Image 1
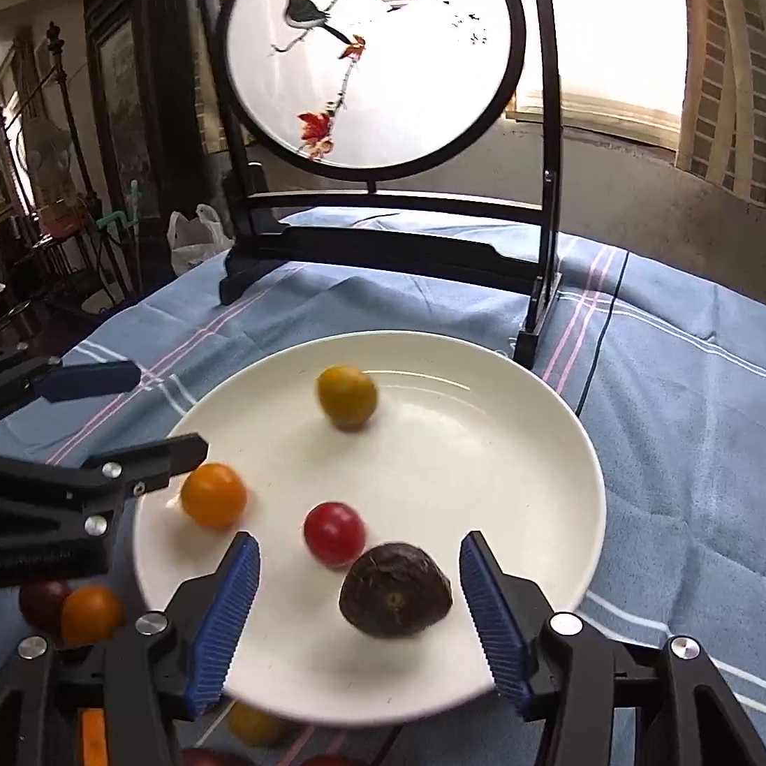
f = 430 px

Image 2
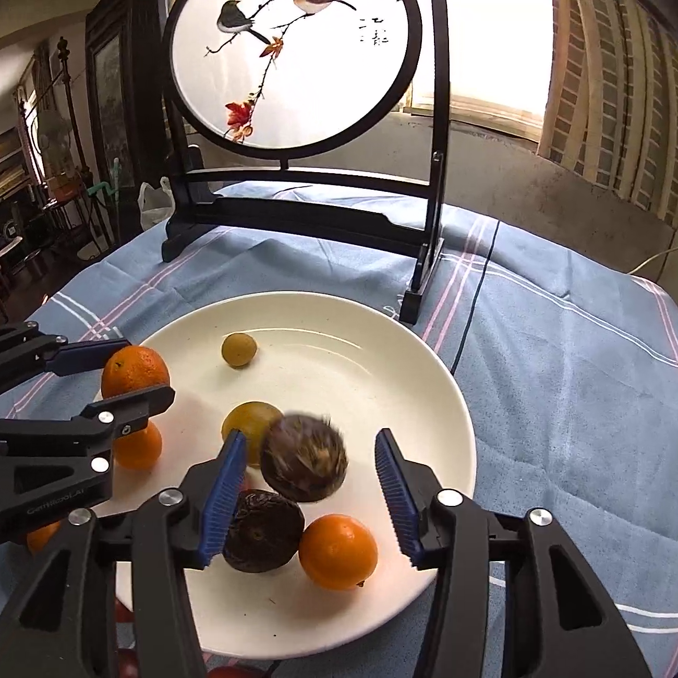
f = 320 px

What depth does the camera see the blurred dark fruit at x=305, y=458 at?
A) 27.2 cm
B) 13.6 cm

B) 13.6 cm

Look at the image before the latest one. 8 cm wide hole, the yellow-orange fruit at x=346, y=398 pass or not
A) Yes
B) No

A) Yes

